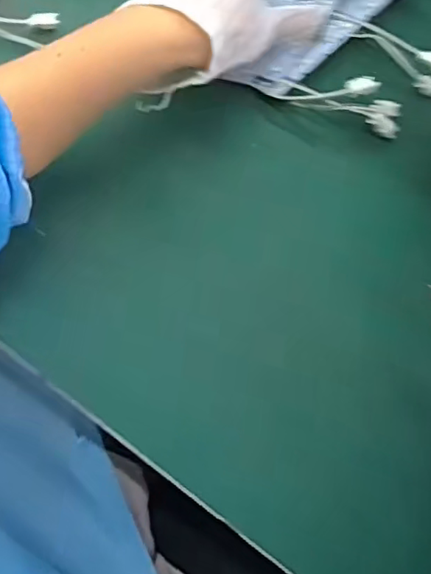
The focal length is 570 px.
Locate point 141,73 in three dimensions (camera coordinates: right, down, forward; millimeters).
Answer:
(-38, -113, 280)

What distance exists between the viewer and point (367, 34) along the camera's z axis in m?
0.368

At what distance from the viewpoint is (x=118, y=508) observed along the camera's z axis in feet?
1.448

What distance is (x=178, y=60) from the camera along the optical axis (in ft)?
0.915

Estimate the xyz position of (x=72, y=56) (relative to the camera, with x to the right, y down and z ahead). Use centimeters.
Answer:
(-7.1, -11.4, 25.7)

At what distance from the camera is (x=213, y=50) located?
27.7 cm

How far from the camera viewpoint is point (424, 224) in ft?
1.246

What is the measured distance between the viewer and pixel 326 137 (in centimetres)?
38.1

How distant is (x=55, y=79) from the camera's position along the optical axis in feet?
0.855

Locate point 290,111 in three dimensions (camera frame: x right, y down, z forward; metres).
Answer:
(0.049, -0.119, 0.375)

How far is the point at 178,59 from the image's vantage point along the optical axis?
10.95 inches

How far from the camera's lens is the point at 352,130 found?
379 millimetres
